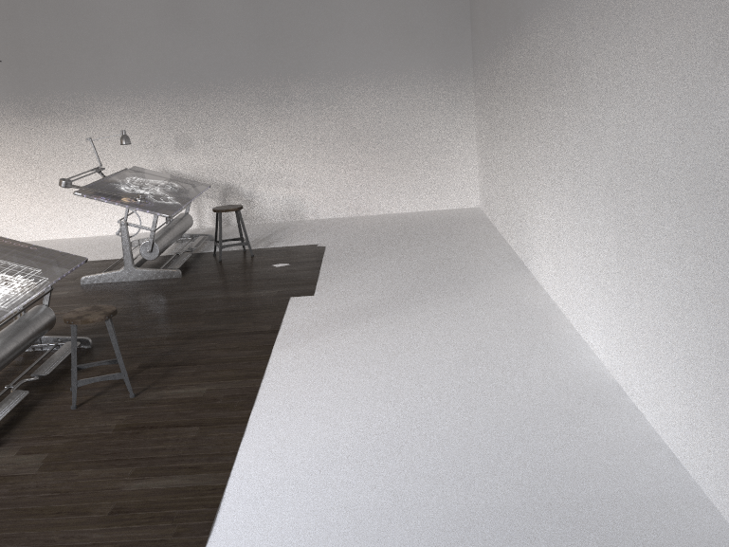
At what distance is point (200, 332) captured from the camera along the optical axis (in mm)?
6165

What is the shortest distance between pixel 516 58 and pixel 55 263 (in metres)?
4.04

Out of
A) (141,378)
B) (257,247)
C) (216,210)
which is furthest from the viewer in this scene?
(257,247)

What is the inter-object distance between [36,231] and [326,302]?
216 inches

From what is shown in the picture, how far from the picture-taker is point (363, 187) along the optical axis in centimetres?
1037

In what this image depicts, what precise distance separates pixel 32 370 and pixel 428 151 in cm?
595

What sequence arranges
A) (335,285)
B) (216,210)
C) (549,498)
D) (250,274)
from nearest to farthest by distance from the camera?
(549,498)
(335,285)
(250,274)
(216,210)

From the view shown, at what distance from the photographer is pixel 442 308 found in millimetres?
6308

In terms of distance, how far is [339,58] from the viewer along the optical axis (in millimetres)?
9987

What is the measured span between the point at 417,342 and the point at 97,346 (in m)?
2.32

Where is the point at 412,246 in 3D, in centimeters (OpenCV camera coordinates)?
(49, -28, 851)

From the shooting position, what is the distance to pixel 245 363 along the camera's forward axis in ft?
17.8

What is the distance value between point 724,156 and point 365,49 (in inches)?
292

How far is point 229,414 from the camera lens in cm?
463

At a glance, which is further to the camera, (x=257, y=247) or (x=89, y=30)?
(x=89, y=30)

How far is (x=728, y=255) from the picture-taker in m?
3.06

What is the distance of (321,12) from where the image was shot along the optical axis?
9.86 metres

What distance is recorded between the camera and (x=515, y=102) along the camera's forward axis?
23.8 ft

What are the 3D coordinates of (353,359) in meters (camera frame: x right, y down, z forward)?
(-0.07, 0.55, 5.36)

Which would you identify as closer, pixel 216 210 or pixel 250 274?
pixel 250 274

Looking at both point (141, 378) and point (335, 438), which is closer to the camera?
point (335, 438)

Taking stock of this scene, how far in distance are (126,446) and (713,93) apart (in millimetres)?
3193

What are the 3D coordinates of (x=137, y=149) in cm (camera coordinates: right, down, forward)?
(-281, -154, 1026)
